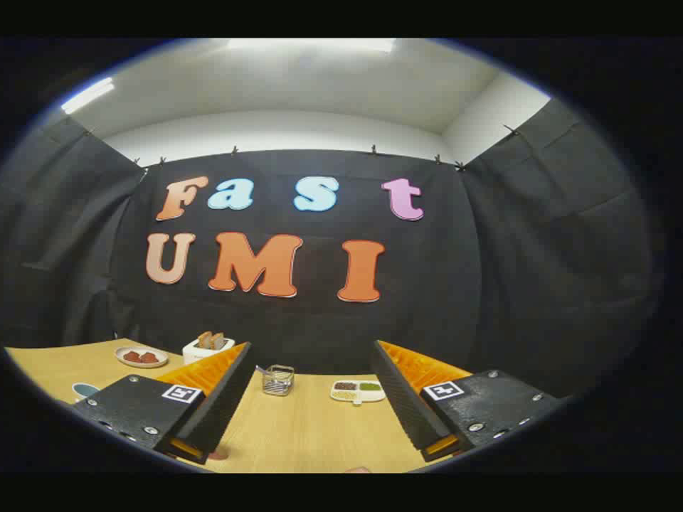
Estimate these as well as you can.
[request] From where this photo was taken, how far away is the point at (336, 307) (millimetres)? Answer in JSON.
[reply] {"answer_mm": 845}
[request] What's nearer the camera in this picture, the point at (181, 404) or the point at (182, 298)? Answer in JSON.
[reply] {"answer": "point at (181, 404)"}
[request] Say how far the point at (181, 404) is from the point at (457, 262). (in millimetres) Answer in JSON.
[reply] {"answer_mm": 1069}
